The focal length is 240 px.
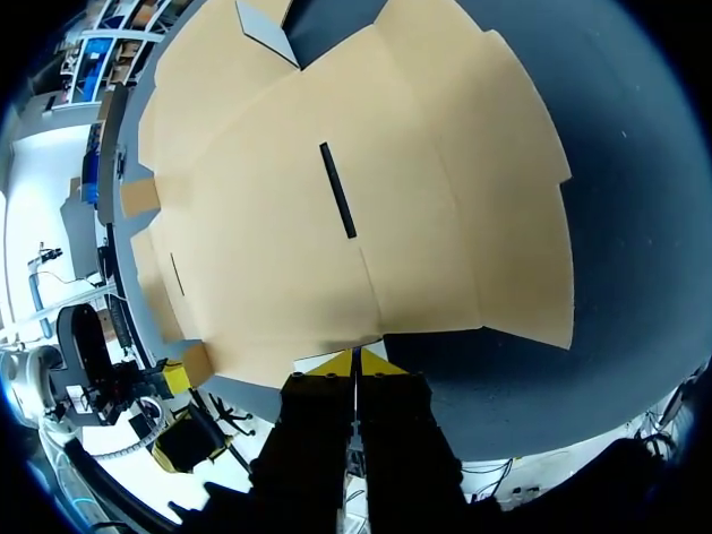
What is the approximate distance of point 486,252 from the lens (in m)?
0.08

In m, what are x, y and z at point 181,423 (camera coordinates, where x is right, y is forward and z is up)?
(-1.733, 1.489, -1.551)

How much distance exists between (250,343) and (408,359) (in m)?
0.11

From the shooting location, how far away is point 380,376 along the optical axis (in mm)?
79

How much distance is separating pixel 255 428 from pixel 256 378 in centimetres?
258.7

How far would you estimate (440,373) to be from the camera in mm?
96

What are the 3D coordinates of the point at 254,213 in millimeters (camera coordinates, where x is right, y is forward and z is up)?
(-57, 123, 30)

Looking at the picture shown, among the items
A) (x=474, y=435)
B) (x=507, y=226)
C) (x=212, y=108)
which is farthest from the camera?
(x=212, y=108)

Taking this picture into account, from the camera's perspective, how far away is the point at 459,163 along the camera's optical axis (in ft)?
0.25

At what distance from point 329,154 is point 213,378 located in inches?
10.08

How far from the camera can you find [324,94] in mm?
90

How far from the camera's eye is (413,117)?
7.7cm

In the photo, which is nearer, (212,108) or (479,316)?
(479,316)

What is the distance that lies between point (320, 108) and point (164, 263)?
0.24 m

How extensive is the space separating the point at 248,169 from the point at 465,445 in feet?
0.67

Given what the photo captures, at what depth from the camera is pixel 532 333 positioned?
7.4cm

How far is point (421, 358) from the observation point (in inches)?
3.88

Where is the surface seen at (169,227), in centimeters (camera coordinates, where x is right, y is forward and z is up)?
(-19.0, 18.6, 4.0)

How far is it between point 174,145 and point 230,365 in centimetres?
21.8

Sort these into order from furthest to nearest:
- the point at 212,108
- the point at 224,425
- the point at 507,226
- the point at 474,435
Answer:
the point at 224,425 → the point at 212,108 → the point at 474,435 → the point at 507,226

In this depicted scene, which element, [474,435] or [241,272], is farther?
[241,272]

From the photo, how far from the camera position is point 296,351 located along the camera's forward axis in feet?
0.43
